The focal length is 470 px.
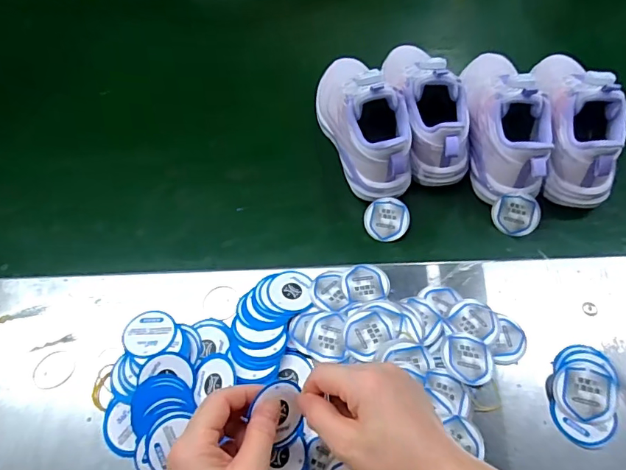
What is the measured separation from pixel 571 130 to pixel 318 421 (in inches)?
15.82

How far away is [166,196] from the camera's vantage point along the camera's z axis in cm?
56.3

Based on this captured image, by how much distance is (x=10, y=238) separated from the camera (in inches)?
20.89

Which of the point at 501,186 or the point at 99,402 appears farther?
the point at 501,186

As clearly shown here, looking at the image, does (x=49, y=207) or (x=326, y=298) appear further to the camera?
(x=49, y=207)

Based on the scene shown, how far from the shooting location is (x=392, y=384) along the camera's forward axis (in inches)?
11.79

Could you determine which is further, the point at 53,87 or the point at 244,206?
the point at 53,87

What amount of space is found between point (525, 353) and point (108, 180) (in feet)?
1.645

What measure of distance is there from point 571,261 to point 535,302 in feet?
0.197

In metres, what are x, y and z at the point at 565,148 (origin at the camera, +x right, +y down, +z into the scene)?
(0.267, -0.091, 0.494)

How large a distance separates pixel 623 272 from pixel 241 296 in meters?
0.376

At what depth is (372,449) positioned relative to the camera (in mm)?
281

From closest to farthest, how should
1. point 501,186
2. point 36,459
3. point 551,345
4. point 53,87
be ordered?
1. point 36,459
2. point 551,345
3. point 501,186
4. point 53,87

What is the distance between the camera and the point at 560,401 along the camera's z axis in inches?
15.73

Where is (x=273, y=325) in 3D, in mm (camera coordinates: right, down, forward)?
(-37, 84, 438)

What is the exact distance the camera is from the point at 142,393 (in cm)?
40.0

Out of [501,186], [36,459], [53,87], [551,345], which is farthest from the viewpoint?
[53,87]

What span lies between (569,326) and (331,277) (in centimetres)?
23.0

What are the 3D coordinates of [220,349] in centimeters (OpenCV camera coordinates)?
(-8.5, 10.5, 43.0)

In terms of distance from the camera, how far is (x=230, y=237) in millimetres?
532

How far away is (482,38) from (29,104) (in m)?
0.730

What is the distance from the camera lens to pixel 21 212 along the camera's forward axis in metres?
0.543

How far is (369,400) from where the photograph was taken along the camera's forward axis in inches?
11.43
